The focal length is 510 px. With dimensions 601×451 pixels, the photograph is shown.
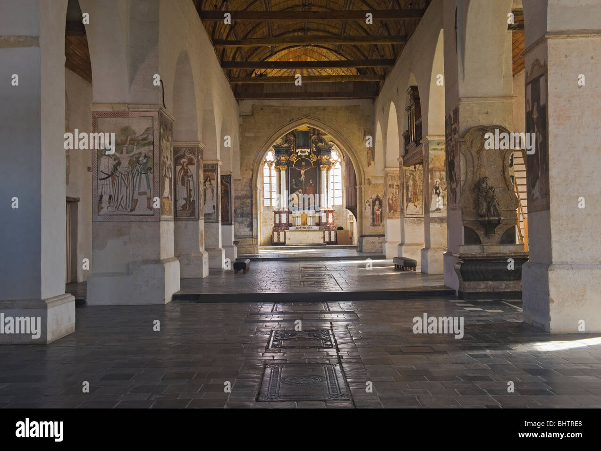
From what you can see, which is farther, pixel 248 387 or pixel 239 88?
pixel 239 88

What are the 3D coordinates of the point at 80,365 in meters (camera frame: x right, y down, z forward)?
(-2.05, 1.30, 4.76)

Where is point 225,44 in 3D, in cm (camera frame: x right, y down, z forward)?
(-219, -531, 1506)

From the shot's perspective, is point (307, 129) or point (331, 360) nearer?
point (331, 360)

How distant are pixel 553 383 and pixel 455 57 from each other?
696cm

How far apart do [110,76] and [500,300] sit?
24.7 ft

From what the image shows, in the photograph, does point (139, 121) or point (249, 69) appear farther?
point (249, 69)

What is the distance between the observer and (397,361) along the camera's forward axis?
476cm

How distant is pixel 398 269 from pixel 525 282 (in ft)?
24.8

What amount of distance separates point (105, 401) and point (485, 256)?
6860 millimetres

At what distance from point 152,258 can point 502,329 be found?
566cm

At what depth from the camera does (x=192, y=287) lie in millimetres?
10532

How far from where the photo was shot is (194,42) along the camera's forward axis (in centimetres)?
1230

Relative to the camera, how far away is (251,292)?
31.5 feet

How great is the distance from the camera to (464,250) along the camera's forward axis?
899cm

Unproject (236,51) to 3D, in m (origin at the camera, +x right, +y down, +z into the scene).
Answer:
(-2.35, -6.36, 18.73)

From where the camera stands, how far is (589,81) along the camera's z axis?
20.0ft

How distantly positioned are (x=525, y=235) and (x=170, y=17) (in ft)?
38.7

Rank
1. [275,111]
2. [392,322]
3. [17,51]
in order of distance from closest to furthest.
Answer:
[17,51], [392,322], [275,111]

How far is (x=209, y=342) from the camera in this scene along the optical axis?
5.72 metres

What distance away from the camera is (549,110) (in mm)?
6123

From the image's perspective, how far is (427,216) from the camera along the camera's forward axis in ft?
42.6

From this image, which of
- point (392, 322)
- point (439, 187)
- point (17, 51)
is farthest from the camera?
point (439, 187)
